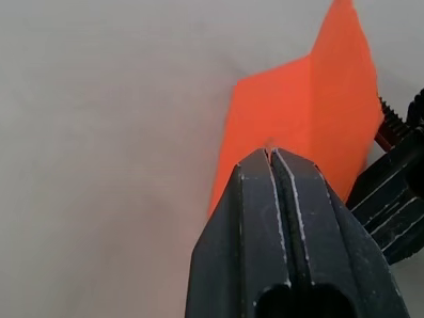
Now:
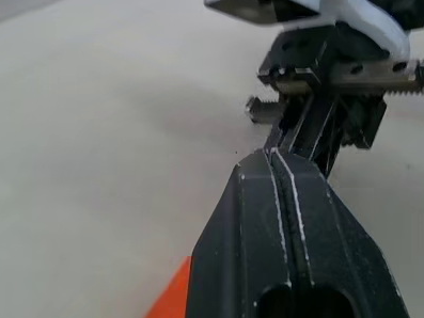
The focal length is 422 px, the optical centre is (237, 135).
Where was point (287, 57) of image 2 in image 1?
moved
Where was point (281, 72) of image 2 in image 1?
moved
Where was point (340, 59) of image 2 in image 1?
moved
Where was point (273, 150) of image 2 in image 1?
on the gripper
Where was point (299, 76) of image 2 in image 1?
moved
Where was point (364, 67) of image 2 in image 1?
moved
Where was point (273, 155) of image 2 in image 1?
on the gripper
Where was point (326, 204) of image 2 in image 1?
on the gripper
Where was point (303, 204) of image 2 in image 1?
on the gripper
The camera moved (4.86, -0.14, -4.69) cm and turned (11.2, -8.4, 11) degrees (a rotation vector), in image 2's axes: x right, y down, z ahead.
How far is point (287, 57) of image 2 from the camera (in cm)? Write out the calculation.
Same point in image 1: it moved, so can't triangulate
Depth ≈ 21.2 cm
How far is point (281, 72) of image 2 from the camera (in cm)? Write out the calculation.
Same point in image 1: it moved, so can't triangulate
Depth ≈ 20.9 cm
